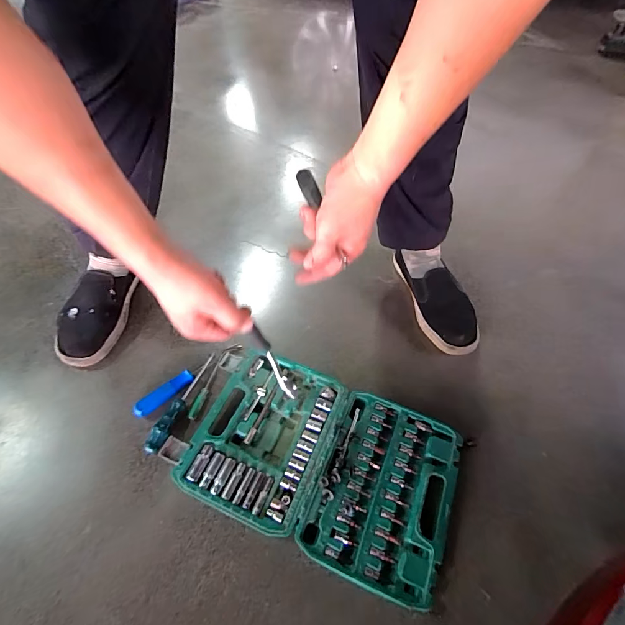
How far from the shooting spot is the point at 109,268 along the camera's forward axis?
2.112ft

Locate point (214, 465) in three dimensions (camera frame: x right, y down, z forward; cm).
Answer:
(-14.6, 22.9, 51.8)

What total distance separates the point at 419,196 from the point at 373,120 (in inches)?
12.60

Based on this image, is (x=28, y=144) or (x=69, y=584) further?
(x=69, y=584)

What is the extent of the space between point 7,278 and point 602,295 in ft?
4.88

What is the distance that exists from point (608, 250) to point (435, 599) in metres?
1.22

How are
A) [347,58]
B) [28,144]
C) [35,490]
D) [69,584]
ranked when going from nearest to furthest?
[28,144] → [69,584] → [35,490] → [347,58]

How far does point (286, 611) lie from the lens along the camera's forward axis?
1.455ft

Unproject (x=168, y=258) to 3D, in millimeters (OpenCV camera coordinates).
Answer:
(-150, -56, 368)

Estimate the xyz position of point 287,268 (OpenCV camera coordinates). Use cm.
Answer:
(-19.4, -34.3, 277.7)

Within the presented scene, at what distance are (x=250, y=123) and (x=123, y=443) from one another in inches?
102.04

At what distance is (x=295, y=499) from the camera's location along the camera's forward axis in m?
0.49

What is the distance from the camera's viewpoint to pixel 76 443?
556 mm

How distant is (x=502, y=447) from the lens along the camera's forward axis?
0.57 metres

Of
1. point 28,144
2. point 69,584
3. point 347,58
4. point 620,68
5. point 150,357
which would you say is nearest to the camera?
point 28,144

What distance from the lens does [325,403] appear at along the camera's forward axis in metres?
0.58

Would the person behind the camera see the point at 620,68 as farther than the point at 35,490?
Yes

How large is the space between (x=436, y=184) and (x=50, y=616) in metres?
0.84

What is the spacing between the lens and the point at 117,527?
19.39 inches

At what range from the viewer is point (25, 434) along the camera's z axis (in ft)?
1.84

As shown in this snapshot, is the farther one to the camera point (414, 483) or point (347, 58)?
point (347, 58)

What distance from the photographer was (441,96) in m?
0.30

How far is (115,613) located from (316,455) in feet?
1.04
